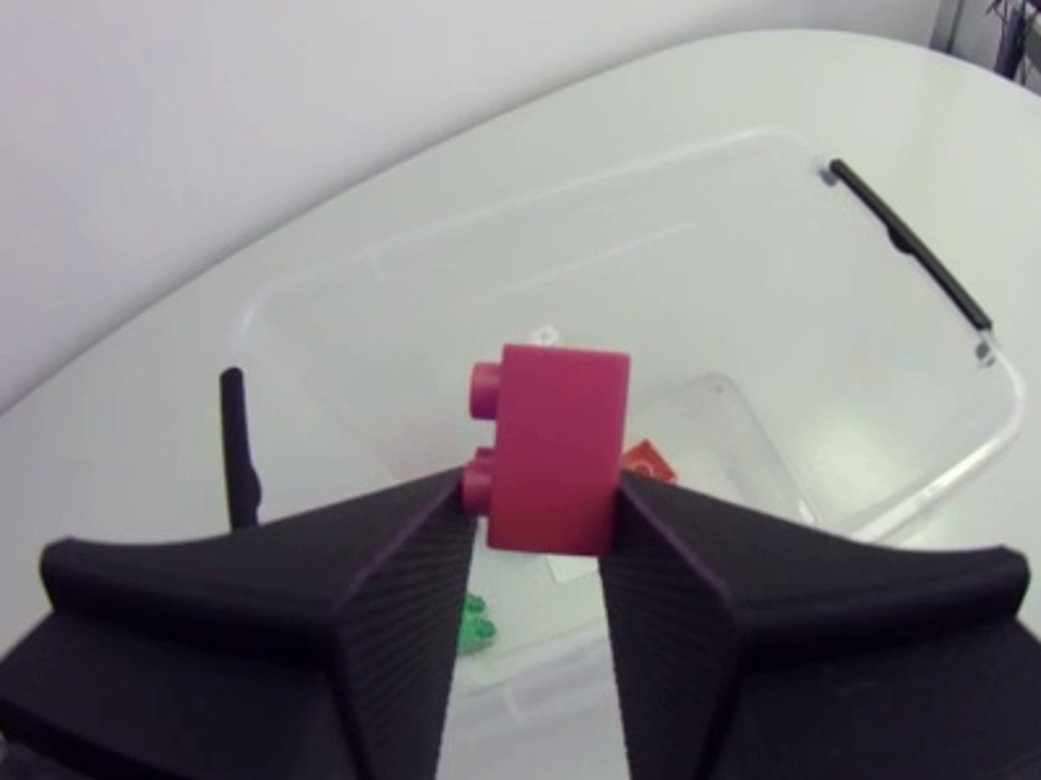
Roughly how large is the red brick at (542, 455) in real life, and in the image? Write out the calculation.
Real size: about 3.6 cm
Opposite edges: (534, 552), (553, 344)
Size in the image = sqrt((553 - 534)^2 + (552 - 344)^2) = 209 px
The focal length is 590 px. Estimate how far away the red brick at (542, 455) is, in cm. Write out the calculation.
Distance from the camera = focal length * real size / size in the image = 590 * 3.6 / 209 = 10.2 cm
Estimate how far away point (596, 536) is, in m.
0.10
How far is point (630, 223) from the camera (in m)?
0.27
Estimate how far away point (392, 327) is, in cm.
26.9
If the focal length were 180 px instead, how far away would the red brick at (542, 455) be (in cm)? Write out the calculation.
Distance from the camera = focal length * real size / size in the image = 180 * 3.6 / 209 = 3.1 cm
